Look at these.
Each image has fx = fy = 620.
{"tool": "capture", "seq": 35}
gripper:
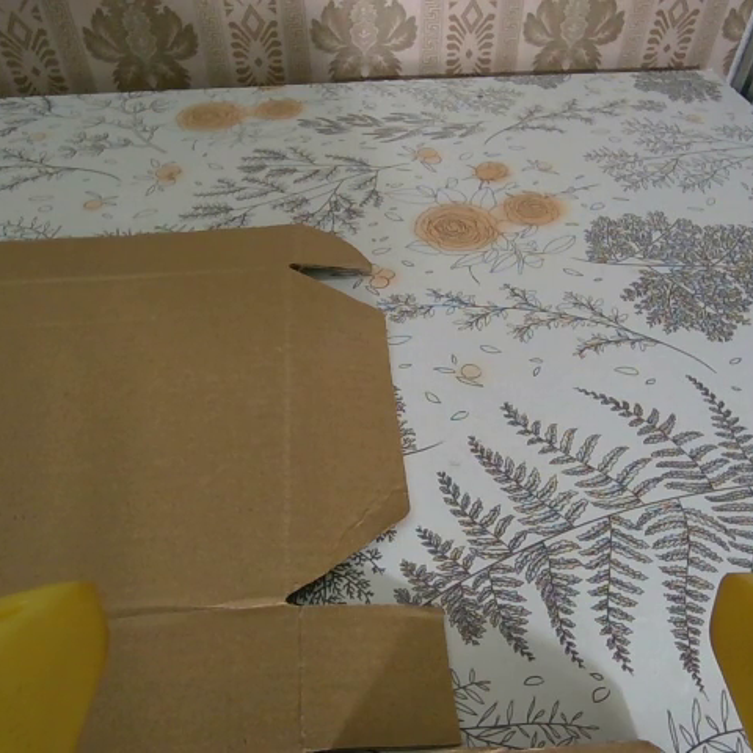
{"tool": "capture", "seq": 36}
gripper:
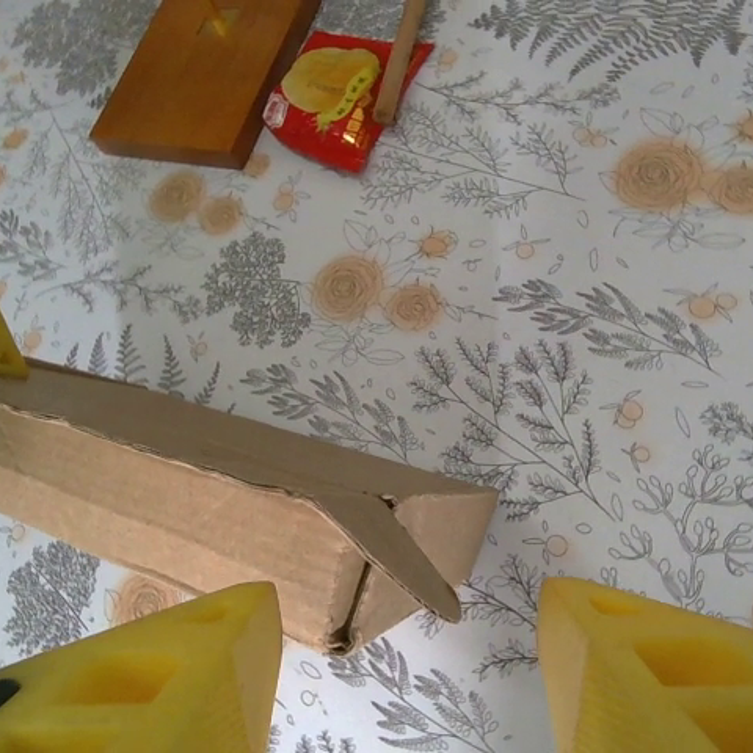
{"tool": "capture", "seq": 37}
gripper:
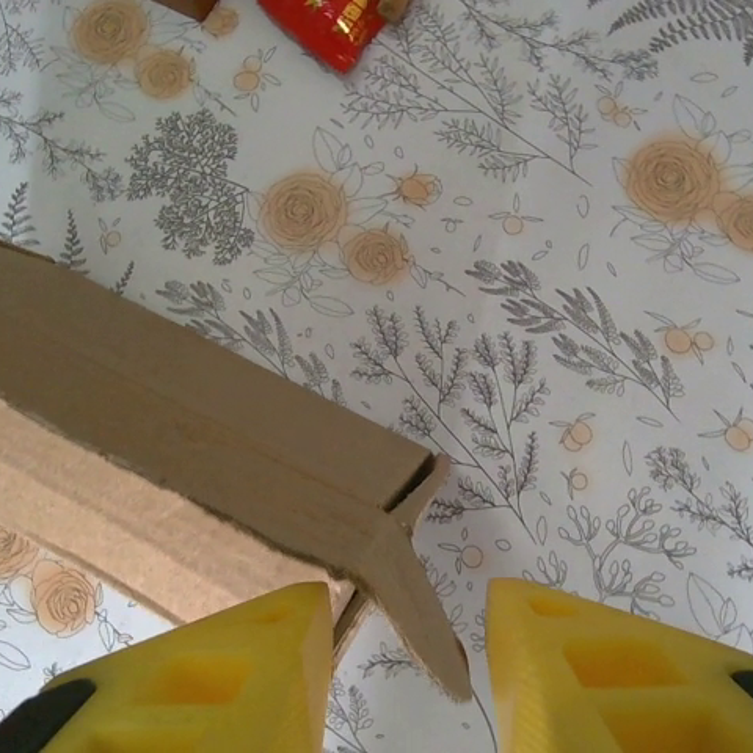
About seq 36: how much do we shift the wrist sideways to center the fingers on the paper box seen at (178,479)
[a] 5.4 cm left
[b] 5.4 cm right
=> a
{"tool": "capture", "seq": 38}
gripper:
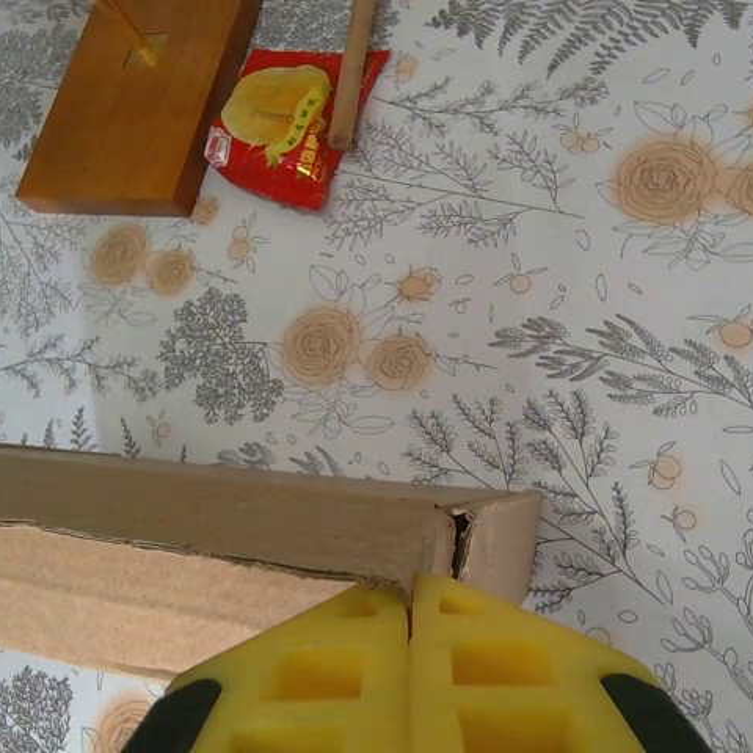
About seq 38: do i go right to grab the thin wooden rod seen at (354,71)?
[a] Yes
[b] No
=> b
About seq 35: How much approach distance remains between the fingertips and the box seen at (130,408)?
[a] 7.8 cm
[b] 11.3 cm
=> b
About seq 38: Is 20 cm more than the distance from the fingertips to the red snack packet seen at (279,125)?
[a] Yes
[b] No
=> b
